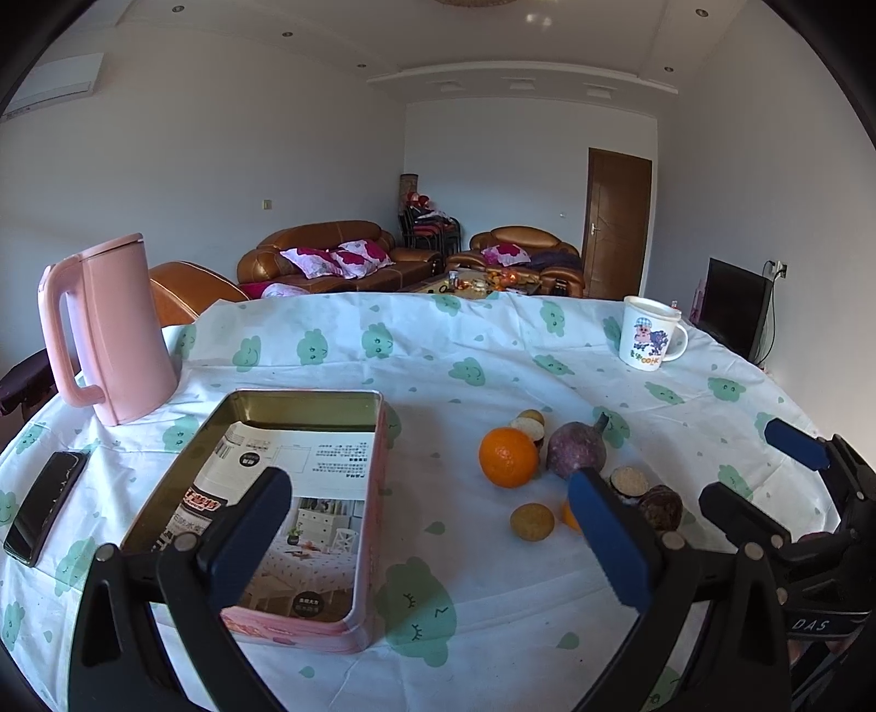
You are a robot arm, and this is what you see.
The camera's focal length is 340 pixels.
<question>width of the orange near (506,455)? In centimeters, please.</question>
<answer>4.2 centimetres</answer>
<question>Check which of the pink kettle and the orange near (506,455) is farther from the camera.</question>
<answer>The pink kettle</answer>
